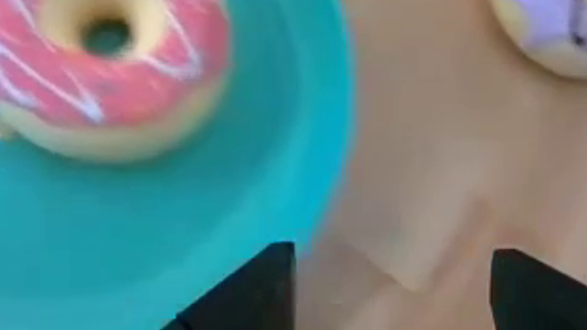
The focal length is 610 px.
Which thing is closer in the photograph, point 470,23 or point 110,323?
point 110,323

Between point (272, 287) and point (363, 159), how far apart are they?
0.161 m

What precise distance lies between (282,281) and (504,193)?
0.187m

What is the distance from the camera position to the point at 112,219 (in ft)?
0.711

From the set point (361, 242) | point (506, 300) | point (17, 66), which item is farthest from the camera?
point (361, 242)

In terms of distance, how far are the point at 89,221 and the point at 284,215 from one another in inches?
2.61

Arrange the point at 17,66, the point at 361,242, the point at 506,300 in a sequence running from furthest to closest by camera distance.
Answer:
the point at 361,242 → the point at 17,66 → the point at 506,300

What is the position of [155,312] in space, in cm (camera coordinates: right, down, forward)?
(-4.5, 4.9, 20.7)

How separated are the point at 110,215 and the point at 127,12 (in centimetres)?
7.0

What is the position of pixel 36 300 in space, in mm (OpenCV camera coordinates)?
(-83, 44, 205)

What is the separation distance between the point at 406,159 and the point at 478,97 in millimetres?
45

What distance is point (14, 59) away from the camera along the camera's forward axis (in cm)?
18.9

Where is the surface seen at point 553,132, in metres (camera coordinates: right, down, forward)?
(0.116, -0.014, 0.262)

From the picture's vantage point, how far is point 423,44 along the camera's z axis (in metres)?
0.258

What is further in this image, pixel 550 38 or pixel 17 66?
pixel 550 38

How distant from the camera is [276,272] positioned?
0.302ft

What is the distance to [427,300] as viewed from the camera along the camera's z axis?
0.778 ft

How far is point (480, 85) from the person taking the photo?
260 mm

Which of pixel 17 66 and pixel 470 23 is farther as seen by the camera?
pixel 470 23

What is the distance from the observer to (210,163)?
226 millimetres

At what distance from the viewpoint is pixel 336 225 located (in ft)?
0.774

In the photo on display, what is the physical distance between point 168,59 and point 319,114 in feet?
0.189

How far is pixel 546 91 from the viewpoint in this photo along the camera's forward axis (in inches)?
10.47
